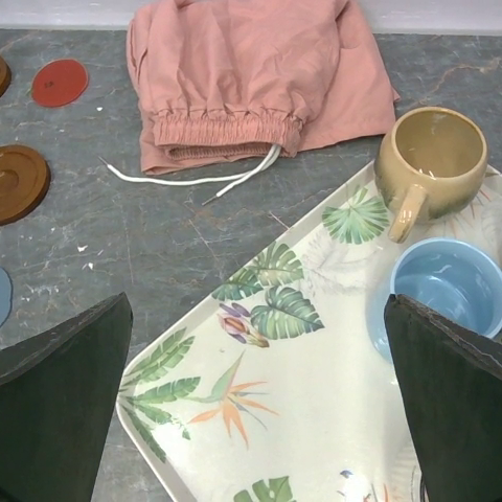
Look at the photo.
Q1. How far should the hand move laterally to line up with the rounded beige mug? Measure in mm. Format: JSON Count right as positive.
A1. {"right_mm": 174}

Q2. How far left/right must the TCP travel to sit in line with the light blue cup? Measure in mm. Format: JSON Count right as positive.
A2. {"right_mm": 177}

Q3. tcp to the rounded beige mug along the approach axis, how far
Measure in mm. Format: JSON
A3. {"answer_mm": 281}

Q4. how far away is the light blue cup from the camera in this shot
Measure in mm. Format: JSON
A4. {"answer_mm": 424}

